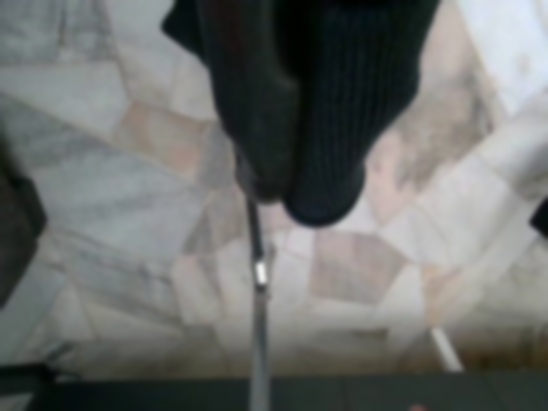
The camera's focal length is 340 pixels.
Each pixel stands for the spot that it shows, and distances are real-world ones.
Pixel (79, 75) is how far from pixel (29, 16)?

roughly 10.0 centimetres

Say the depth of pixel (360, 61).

roughly 7.1 centimetres

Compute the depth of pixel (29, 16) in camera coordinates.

roughly 53.4 centimetres

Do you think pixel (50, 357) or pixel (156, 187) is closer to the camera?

pixel (156, 187)

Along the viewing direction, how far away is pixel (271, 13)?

roughly 6.6 centimetres

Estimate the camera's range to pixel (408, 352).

roughly 101.0 centimetres

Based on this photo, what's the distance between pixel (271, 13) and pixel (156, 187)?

roughly 67.6 centimetres

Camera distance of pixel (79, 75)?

roughly 57.6 centimetres

